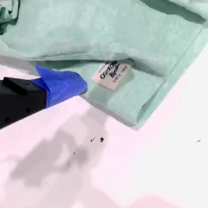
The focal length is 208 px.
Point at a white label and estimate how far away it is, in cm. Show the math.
Pixel: (113, 73)
Endpoints: (101, 85), (122, 60)
Apparent size = √((122 - 101)² + (85 - 60)²) = 33 px
Real size ≈ 1.9 cm
Depth = focal length · real size / apparent size = 208 · 1.9 / 33 = 12.0 cm
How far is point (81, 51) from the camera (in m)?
0.12
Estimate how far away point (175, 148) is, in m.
0.11
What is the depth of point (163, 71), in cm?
11.4
